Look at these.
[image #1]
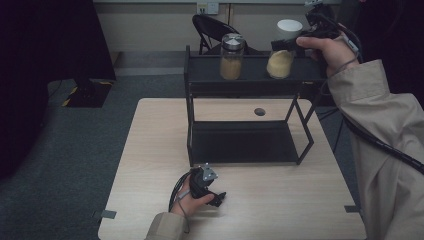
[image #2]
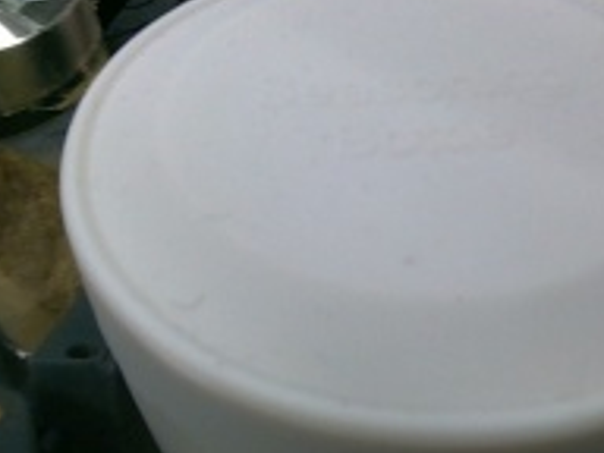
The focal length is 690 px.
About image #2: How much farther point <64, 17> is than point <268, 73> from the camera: 0.11 metres.
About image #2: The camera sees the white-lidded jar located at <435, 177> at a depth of 0.06 metres.
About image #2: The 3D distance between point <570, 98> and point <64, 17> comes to 0.15 metres.
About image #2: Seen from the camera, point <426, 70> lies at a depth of 0.07 metres.
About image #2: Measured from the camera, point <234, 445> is 0.05 metres away.
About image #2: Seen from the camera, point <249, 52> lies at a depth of 0.07 metres.
